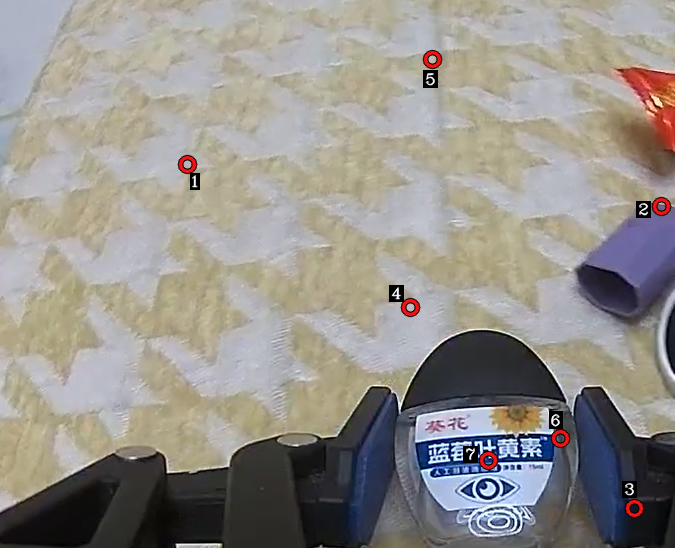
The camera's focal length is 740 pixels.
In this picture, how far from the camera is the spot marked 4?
The spot marked 4 sits about 7.9 in away.

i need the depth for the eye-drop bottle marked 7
The eye-drop bottle marked 7 sits about 5.3 in away.

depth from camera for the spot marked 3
It's 3.6 in away.

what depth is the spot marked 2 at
It's roughly 7.6 in from the lens.

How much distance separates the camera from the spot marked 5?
Looks like 10.3 in.

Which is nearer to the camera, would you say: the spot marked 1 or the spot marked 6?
The spot marked 6 is nearer the lens.

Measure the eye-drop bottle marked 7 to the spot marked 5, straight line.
The distance is about 6.7 in.

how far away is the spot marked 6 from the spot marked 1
It's about 6.3 in.

